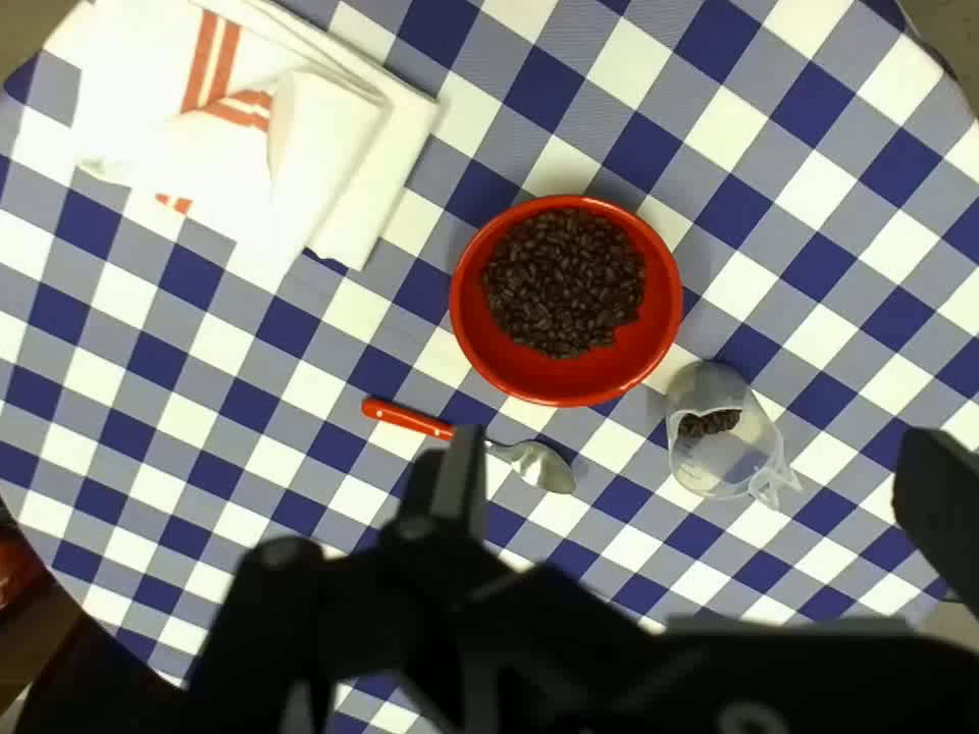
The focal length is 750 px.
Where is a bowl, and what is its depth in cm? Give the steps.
Location: (584, 380)
Edge pixels: (450, 301), (681, 301)
Size in pixels = 681 - 450 = 231 px
Actual size: about 16.4 cm
Depth = focal length * actual size / size in pixels = 750 * 16.4 / 231 = 53.2 cm
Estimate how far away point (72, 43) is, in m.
0.500
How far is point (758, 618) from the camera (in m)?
0.754
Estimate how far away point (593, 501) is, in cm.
68.4
